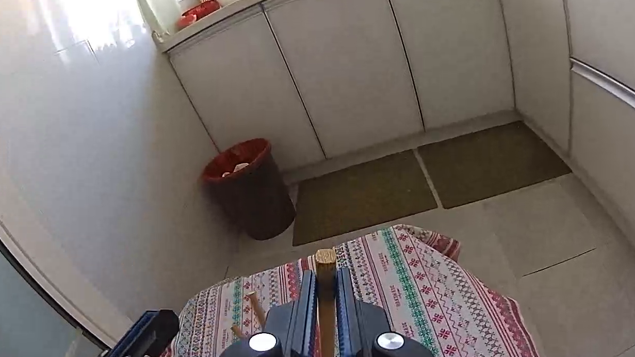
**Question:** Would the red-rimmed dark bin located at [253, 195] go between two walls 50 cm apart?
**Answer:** yep

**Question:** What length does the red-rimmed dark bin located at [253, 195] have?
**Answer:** 37.0 cm

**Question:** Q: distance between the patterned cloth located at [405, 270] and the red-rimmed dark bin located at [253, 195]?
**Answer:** 65.6 cm

